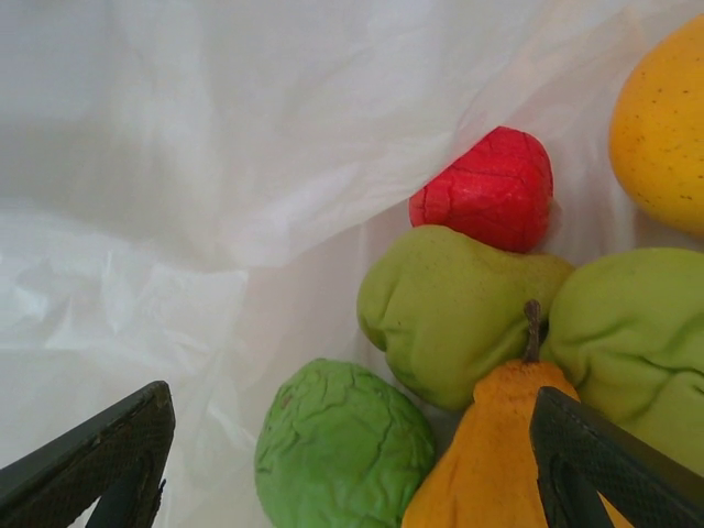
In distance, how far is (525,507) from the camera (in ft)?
0.37

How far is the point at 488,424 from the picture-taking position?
126 millimetres

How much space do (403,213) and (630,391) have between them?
0.14 metres

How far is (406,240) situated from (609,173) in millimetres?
103

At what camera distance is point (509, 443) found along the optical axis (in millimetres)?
121

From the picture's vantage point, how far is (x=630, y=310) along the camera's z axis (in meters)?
0.12

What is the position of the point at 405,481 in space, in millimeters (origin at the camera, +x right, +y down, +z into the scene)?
(19, 74, 144)

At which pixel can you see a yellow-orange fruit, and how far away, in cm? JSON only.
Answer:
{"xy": [666, 121], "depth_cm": 13.4}

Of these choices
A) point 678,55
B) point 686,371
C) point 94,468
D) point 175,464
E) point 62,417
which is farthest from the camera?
point 62,417

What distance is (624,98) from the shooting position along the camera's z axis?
0.15 metres

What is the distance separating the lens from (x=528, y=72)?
0.735 feet

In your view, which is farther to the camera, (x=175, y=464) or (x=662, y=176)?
(x=175, y=464)

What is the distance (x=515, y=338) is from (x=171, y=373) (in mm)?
228

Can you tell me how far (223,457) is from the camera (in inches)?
9.84

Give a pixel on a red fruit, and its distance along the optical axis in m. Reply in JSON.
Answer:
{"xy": [488, 189], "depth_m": 0.170}

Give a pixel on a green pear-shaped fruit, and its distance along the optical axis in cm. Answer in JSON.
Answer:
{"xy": [451, 308], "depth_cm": 14.9}

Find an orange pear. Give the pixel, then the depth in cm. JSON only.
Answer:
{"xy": [495, 473], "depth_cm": 11.9}

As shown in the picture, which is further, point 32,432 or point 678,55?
point 32,432

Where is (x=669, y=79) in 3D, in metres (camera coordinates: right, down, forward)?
(0.100, -0.057, 0.134)

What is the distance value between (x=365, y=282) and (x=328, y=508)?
0.08 m

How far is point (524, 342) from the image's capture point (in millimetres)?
152

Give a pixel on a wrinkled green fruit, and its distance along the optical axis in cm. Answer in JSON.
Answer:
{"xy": [347, 446], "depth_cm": 14.4}
